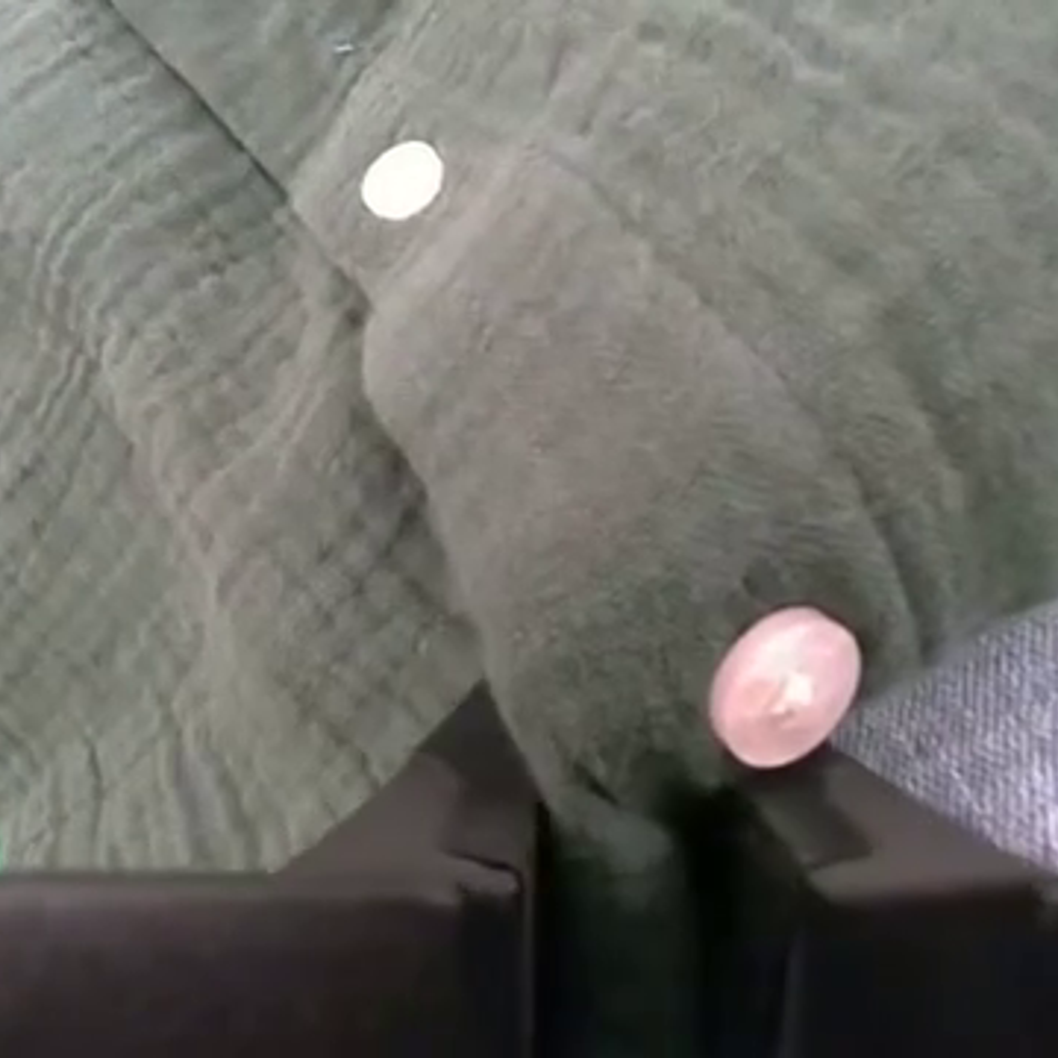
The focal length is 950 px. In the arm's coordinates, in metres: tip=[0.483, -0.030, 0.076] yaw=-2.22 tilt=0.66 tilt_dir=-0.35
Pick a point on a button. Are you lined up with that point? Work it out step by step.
Button: at (789, 677)
Going straight down, the gripper lands at: (594, 692)
Gap right in the image ≈ 0.020 m
Gap up in the image ≈ -0.003 m
Image right, in the arm's axes = (cos(yaw), sin(yaw)) = (cos(-2.22), sin(-2.22)) = (-0.605, -0.797)
Image up, in the arm's axes = (-sin(yaw), cos(yaw)) = (0.797, -0.605)
Move = gap right * image right + gap up * image up = 0.020 * (-0.605, -0.797) + (-0.003) * (0.797, -0.605) = (-0.014, -0.014) m
Goal = tip + move = (0.483, -0.030) + (-0.014, -0.014) = (0.469, -0.044) m
Length of the move = sqrt((-0.014)^2 + (-0.014)^2) = 0.01980 m
Lined up (within 0.02 m)? 0.01980 < 0.02, so yes
